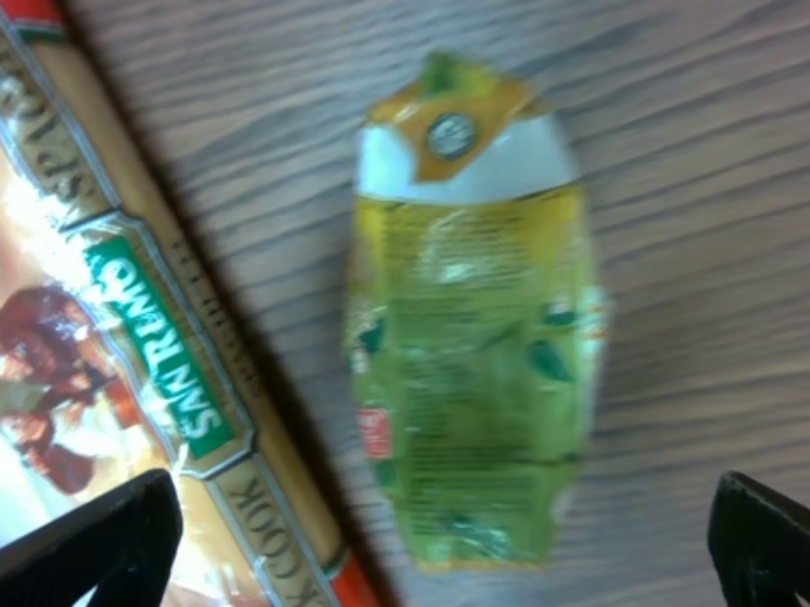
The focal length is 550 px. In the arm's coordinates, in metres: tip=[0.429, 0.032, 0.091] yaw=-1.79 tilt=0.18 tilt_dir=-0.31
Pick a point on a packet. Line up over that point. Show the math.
Packet: at (475, 309)
Going straight down, the gripper lands at: (439, 385)
Gap right in the picture ≈ 0.009 m
Gap up in the picture ≈ 0.021 m
Picture right, in the arm's axes = (cos(yaw), sin(yaw)) = (cos(-1.79), sin(-1.79)) = (-0.217, -0.976)
Picture up, in the arm's axes = (-sin(yaw), cos(yaw)) = (0.976, -0.217)
Move = gap right × picture right + gap up × picture up = 0.009 × (-0.217, -0.976) + 0.021 × (0.976, -0.217) = (0.019, -0.013) m
New position = tip + move = (0.429, 0.032) + (0.019, -0.013) = (0.448, 0.019) m
Length of the move = √(0.019² + (-0.013)²) = 0.023 m
Lined up already (within 0.02 m)? 0.023 ≥ 0.02, so no
